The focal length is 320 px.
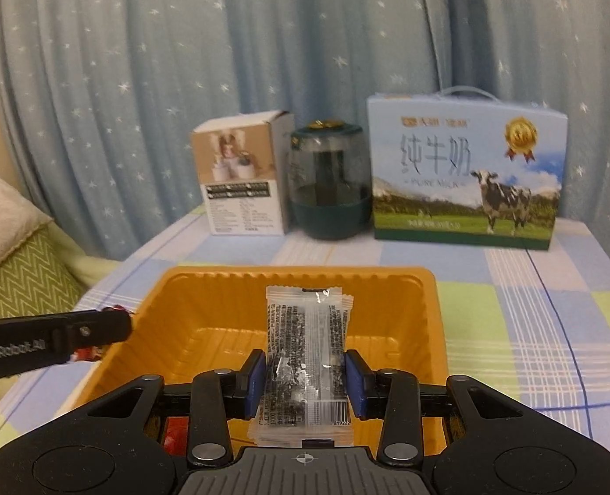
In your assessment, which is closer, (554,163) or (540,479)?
(540,479)

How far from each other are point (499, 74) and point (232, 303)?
55.9 cm

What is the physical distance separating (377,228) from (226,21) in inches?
21.20

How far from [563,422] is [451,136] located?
348 millimetres

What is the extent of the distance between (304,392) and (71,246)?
1306 mm

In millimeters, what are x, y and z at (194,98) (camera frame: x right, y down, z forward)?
(-257, -356, 686)

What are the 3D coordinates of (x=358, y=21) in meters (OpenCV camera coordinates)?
(0.103, -0.448, 0.526)

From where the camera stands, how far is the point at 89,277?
3.114 feet

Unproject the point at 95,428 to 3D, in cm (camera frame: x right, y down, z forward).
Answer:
(-4.6, 3.8, 5.3)

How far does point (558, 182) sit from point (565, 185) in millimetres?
223

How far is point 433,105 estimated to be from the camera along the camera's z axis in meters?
0.365

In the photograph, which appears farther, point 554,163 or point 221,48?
point 221,48

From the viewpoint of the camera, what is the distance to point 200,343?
32.9 cm

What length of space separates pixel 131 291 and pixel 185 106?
1.598 feet

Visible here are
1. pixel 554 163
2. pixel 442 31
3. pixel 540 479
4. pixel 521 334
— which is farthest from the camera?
pixel 442 31

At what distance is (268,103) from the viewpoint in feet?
2.113

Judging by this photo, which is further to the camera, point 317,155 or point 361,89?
point 361,89

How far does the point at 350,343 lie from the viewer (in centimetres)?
30.4

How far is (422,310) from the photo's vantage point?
248 millimetres

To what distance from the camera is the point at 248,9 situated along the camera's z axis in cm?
54.6

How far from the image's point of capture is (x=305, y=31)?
567mm

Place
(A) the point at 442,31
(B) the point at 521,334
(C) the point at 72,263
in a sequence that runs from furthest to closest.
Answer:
(C) the point at 72,263 → (A) the point at 442,31 → (B) the point at 521,334

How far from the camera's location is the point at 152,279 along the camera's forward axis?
1.511 ft
